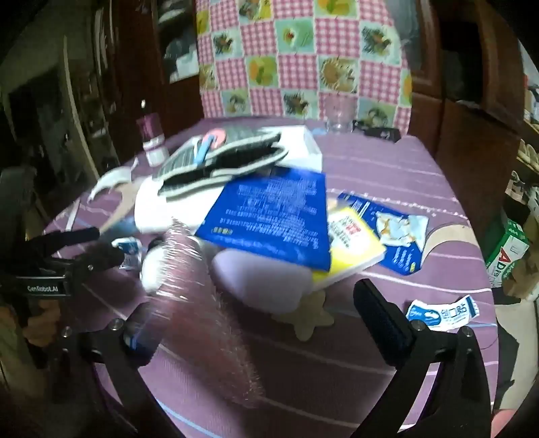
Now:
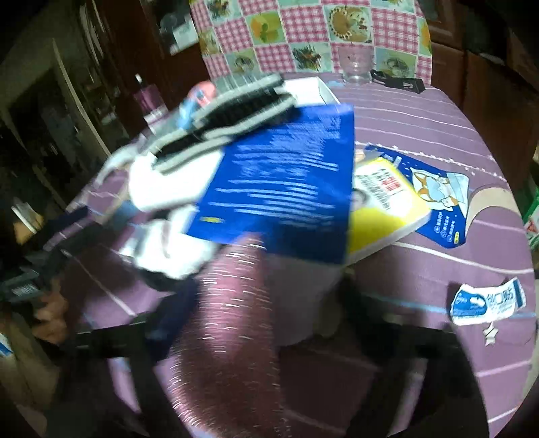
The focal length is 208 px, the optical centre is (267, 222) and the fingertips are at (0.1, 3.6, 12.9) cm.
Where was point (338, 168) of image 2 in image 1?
[316, 212]
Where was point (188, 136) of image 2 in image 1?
[195, 171]
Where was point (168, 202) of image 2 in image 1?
[168, 226]
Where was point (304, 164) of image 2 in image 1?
[288, 208]
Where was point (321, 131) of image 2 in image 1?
[302, 188]
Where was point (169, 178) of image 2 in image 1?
[173, 206]
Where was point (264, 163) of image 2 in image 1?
[257, 203]
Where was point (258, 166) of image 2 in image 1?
[252, 205]
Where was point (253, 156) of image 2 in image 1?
[248, 197]
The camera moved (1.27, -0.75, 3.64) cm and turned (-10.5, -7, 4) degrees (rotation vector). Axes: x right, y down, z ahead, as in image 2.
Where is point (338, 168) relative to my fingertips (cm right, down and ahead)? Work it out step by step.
Same point in image 1: (316, 212)
Lens distortion: small
Without the rotation = (316, 212) rotated by (10.5, 7, -4) degrees = (343, 167)
Shift in x = 343 − 338 = 5 px, too small to triangulate
Depth ≈ 12.3 cm
Right of the camera ≈ 4.5 cm
Down from the camera ≈ -3.4 cm
Offset = (right, down, depth) − fingertips = (4.5, -3.4, 12.3) − (0.1, 3.6, 12.9) = (4.4, -7.0, -0.6) cm
Would closing now pinch that exact spot? no
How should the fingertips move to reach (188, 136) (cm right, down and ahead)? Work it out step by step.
Same point in image 1: (195, 171)
Lens distortion: too large to triangulate
Depth ≈ 14.9 cm
Right of the camera ≈ -6.4 cm
Down from the camera ≈ -6.9 cm
Offset = (right, down, depth) − fingertips = (-6.4, -6.9, 14.9) − (0.1, 3.6, 12.9) = (-6.5, -10.5, 2.0) cm
Would closing now pinch that exact spot? no
